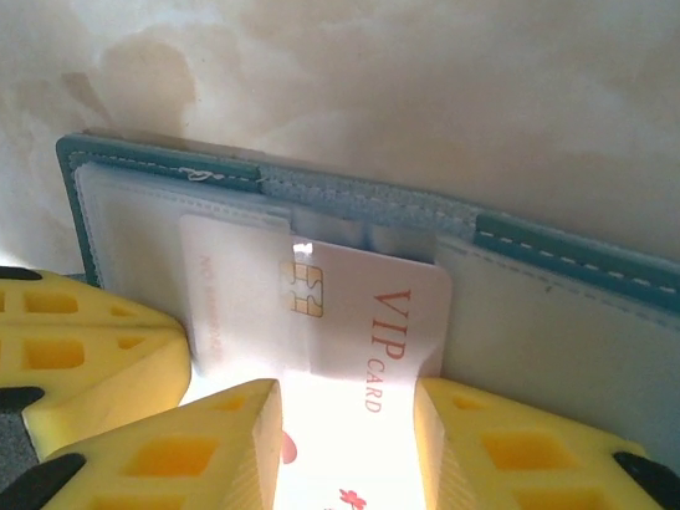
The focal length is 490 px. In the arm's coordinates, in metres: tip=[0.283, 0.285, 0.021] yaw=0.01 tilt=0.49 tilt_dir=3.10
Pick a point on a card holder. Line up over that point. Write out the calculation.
Card holder: at (622, 341)
Where the gripper would land: (358, 389)
Gap right in the picture ≈ 0.042 m
Gap up in the picture ≈ 0.023 m
Picture right, in the arm's axes = (cos(yaw), sin(yaw)) = (cos(0.01), sin(0.01)) = (1.000, 0.010)
Picture up, in the arm's axes = (-sin(yaw), cos(yaw)) = (-0.010, 1.000)
Move = gap right * picture right + gap up * picture up = 0.042 * (1.000, 0.010) + 0.023 * (-0.010, 1.000) = (0.042, 0.023) m
Target = tip + move = (0.283, 0.285) + (0.042, 0.023) = (0.325, 0.308) m
Length of the move = sqrt(0.042^2 + 0.023^2) = 0.048 m
Lined up before the move (within 0.02 m)? 0.048 >= 0.02, so no
